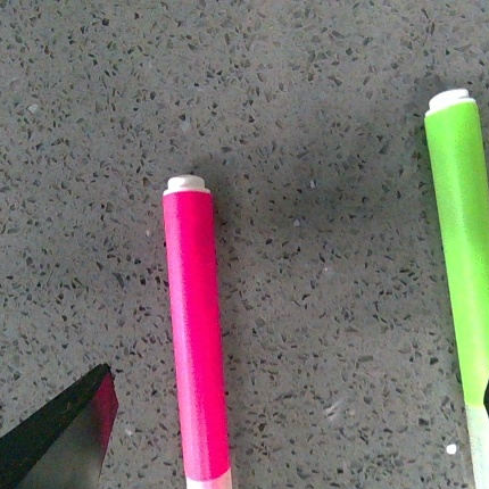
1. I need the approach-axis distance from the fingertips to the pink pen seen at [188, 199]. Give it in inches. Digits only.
2.2
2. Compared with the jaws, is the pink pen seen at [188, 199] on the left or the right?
left
